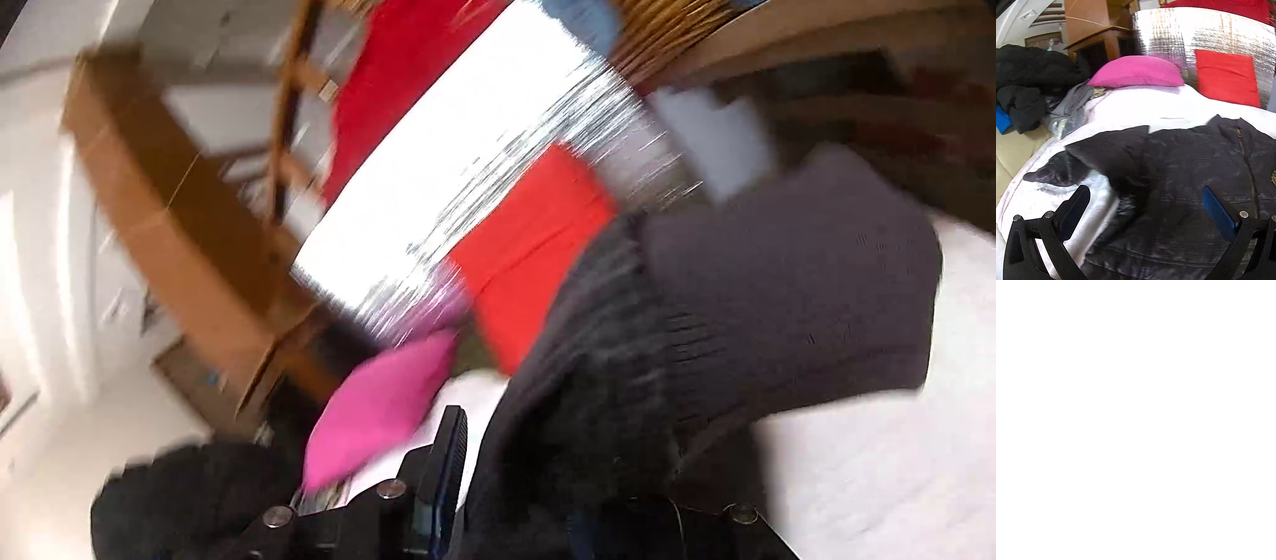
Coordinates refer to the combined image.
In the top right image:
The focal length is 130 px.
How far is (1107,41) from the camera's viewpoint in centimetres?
62.9

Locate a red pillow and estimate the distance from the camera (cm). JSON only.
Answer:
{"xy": [1226, 79], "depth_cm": 54.6}

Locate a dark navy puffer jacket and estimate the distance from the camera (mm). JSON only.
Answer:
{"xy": [1189, 172], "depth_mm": 230}

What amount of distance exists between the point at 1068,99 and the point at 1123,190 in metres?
0.478

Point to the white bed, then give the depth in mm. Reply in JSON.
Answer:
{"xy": [1146, 107], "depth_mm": 495}

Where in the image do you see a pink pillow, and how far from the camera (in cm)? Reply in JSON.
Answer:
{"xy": [1137, 72], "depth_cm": 45.7}

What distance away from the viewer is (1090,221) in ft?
0.609

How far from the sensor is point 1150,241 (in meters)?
0.140

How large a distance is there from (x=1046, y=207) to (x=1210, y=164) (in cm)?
37.5

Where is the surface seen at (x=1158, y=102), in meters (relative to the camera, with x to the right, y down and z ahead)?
(0.083, -0.142, 0.483)

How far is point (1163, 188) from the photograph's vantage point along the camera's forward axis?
214mm

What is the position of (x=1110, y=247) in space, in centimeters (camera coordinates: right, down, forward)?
(-3.8, 14.5, 13.5)

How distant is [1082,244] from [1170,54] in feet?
3.277

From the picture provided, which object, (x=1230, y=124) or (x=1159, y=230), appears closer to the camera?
(x=1159, y=230)

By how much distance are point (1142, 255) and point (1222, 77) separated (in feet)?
2.650

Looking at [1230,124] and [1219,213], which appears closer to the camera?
[1219,213]

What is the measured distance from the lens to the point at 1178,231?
14.6 centimetres

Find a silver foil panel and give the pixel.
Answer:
(1206, 37)

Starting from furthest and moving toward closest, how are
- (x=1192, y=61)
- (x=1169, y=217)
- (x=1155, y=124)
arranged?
(x=1192, y=61), (x=1155, y=124), (x=1169, y=217)

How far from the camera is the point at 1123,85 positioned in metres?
0.522

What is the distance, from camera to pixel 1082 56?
65.3 centimetres

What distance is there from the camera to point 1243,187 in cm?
16.7
